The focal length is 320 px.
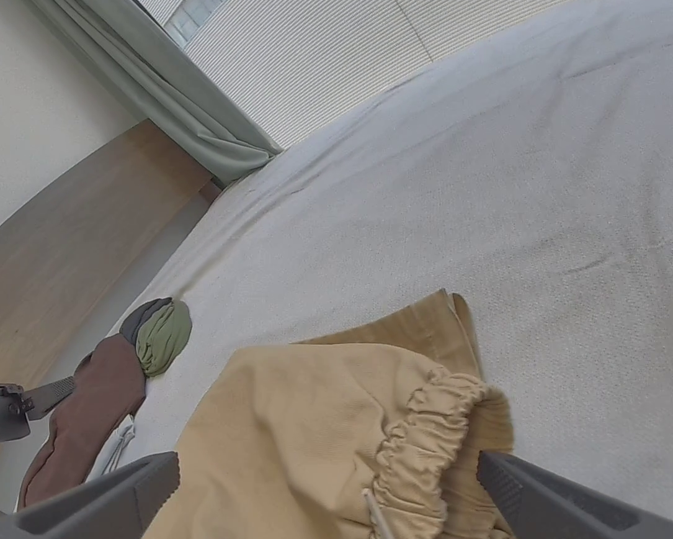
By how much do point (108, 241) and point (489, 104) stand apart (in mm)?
1108

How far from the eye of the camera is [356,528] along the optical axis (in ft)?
0.30

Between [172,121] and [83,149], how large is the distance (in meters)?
0.36

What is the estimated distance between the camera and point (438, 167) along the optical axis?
0.34m

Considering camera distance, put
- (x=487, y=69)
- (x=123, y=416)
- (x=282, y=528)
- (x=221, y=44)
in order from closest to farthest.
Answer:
(x=282, y=528) → (x=123, y=416) → (x=487, y=69) → (x=221, y=44)

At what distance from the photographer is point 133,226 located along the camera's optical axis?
39.95 inches

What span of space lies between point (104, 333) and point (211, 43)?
1.12 meters

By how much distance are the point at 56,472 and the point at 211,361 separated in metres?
0.33

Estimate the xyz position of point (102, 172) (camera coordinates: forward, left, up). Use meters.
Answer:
(0.971, 0.833, 0.362)

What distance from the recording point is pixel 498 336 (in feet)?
0.51

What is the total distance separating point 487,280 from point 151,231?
1.17 m

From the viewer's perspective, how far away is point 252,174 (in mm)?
1201

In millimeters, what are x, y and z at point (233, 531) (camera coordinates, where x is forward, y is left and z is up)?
(135, 55, -139)

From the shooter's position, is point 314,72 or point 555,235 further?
point 314,72

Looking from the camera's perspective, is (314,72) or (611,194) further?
(314,72)

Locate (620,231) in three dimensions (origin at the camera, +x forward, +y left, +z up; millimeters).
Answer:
(148, -162, 25)

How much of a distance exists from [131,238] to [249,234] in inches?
26.69

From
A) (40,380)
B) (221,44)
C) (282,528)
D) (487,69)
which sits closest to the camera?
(282,528)

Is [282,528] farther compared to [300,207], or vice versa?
[300,207]

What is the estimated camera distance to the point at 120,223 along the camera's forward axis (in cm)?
97.9

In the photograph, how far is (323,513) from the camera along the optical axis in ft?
0.34

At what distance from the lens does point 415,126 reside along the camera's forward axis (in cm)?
48.4

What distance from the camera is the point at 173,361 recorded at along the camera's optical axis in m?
0.41
